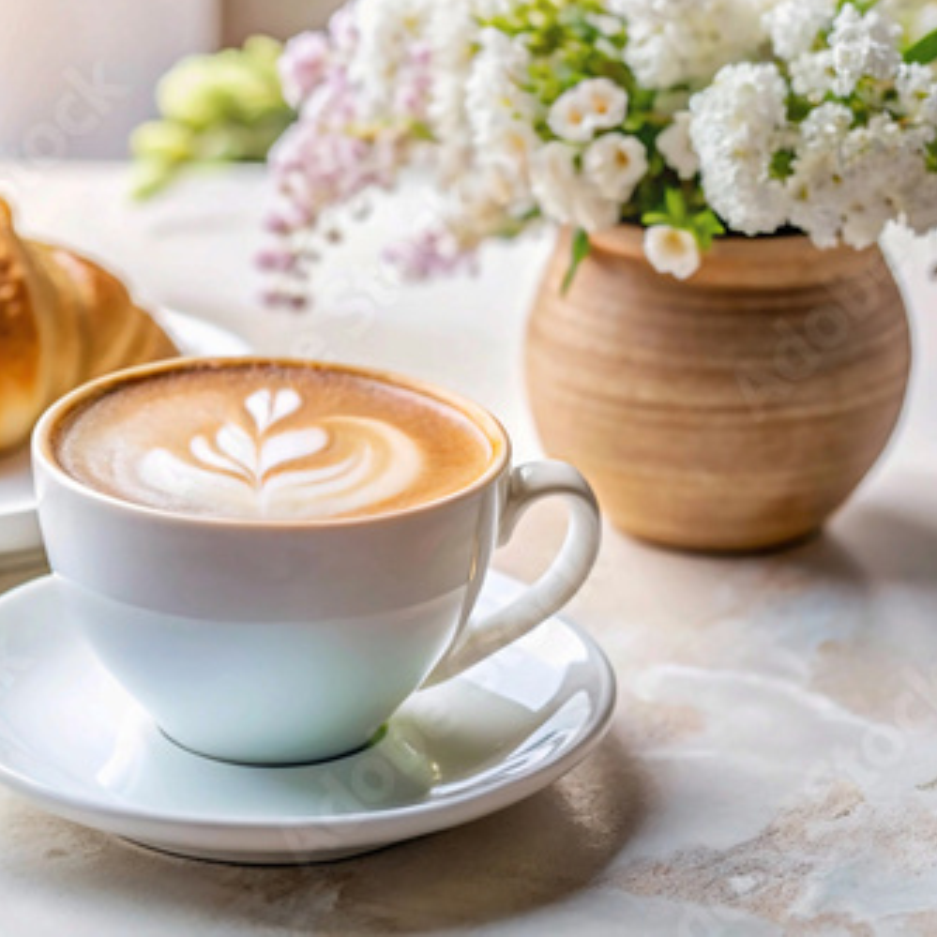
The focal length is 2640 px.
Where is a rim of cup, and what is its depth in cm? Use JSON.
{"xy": [201, 519], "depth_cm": 54.2}
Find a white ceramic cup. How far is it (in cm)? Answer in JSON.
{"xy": [296, 595], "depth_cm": 54.6}
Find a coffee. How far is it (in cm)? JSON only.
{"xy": [271, 443], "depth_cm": 59.2}
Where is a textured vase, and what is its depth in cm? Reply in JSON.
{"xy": [718, 384], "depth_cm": 69.4}
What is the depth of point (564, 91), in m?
0.68
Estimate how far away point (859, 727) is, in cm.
63.0
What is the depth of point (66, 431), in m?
0.59
